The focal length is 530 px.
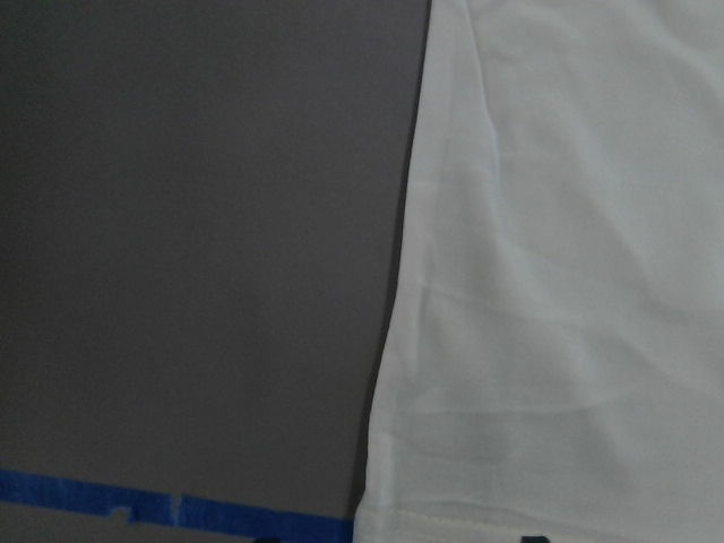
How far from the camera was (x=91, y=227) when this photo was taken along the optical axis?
16.7cm

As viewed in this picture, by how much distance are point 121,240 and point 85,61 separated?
5.8 cm

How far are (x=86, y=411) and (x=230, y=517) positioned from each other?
0.057m

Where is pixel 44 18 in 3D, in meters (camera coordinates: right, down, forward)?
(-0.101, -0.081, 0.166)

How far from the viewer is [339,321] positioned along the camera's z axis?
168 millimetres

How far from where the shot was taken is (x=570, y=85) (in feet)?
0.553

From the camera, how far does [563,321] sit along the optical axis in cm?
16.9

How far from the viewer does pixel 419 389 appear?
16.8 cm

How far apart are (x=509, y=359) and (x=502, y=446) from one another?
2.8 centimetres

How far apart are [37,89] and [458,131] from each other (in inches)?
5.29

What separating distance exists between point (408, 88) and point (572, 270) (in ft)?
0.258

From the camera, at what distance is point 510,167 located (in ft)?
0.553

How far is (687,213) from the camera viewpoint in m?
0.170

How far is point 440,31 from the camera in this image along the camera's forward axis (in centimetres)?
16.7

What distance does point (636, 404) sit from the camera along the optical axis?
170mm

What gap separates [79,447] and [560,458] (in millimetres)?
153

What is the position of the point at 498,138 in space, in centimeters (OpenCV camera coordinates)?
(4.3, -4.4, 16.8)

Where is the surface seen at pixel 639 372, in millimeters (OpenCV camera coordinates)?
(90, 32, 170)
